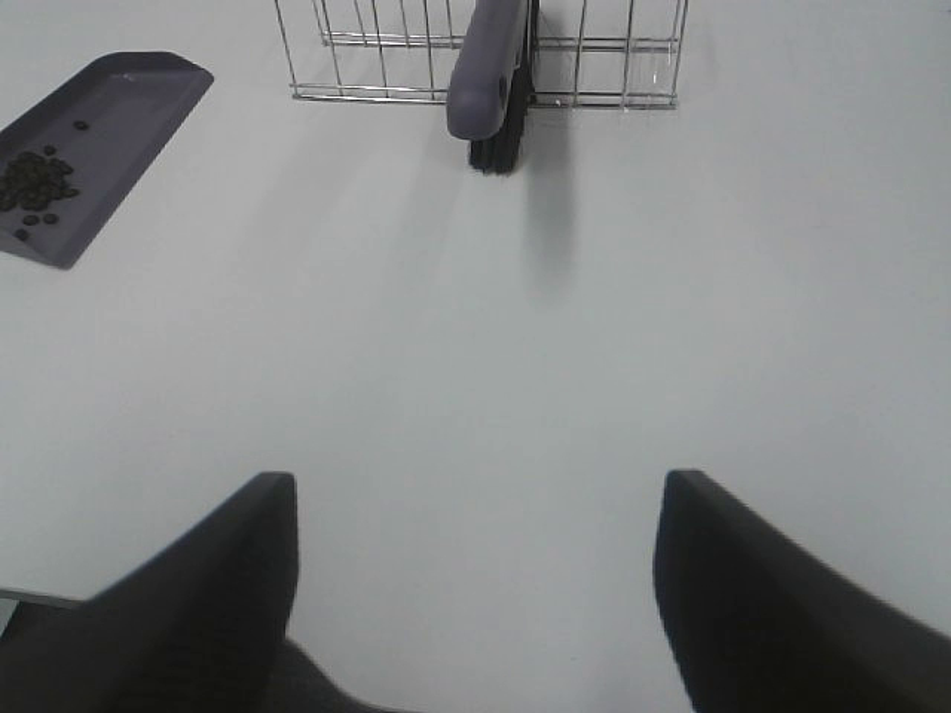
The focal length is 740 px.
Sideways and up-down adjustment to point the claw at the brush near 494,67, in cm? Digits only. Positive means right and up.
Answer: +1.5, +6.2
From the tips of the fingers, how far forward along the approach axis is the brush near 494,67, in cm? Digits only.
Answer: 29.4
